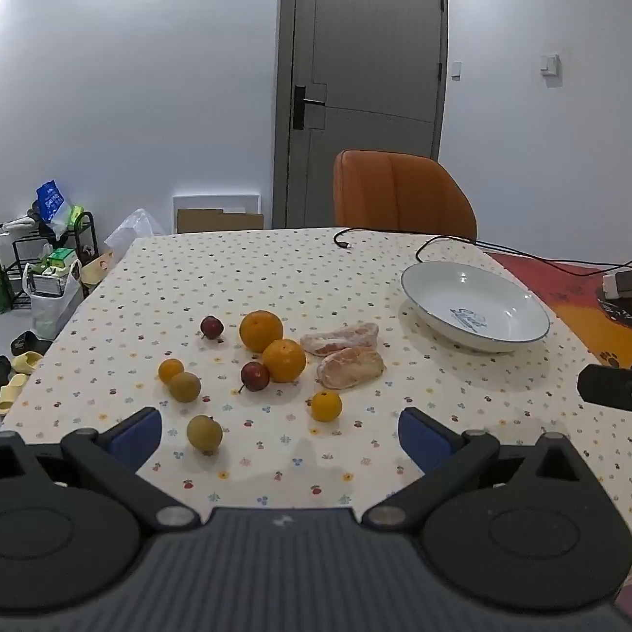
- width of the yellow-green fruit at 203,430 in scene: 2.7 centimeters
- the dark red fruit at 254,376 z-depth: 30.5 centimeters
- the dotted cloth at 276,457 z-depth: 25.6 centimeters
